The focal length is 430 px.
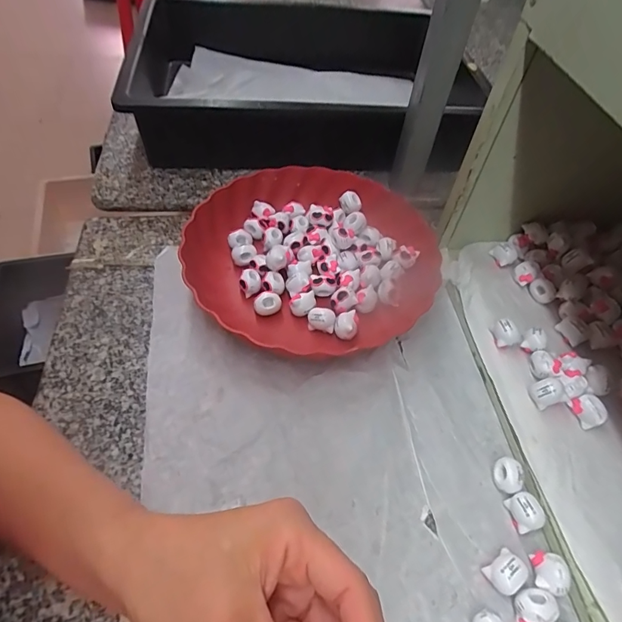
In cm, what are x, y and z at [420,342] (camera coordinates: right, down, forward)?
(10.5, 3.0, 41.2)

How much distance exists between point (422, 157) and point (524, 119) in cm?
15.5

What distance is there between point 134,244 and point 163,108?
15.0 cm

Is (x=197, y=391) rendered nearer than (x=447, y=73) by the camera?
Yes

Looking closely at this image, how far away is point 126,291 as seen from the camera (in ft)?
1.411

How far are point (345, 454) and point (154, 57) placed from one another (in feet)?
2.097

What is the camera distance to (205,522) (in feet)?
0.629

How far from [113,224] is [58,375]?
0.631 ft

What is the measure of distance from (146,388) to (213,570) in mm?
223

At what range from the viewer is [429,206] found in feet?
1.785

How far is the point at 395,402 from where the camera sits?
1.217 feet

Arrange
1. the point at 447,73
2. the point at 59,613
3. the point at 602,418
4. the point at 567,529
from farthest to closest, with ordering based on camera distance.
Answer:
the point at 447,73 → the point at 602,418 → the point at 567,529 → the point at 59,613

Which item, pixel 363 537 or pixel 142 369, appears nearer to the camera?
pixel 363 537

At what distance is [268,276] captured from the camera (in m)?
0.427

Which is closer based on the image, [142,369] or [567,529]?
[567,529]

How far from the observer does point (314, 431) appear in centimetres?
35.2

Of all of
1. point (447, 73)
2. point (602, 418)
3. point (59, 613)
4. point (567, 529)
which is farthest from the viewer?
point (447, 73)

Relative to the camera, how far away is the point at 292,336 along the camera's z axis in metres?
0.413

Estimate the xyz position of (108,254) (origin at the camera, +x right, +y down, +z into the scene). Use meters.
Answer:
(-0.214, -0.060, 0.457)

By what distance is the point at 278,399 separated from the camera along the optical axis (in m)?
0.368

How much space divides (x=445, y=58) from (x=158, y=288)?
1.173 feet

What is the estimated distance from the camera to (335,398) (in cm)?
36.9

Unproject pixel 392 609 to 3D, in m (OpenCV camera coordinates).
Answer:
(0.053, 0.195, 0.283)
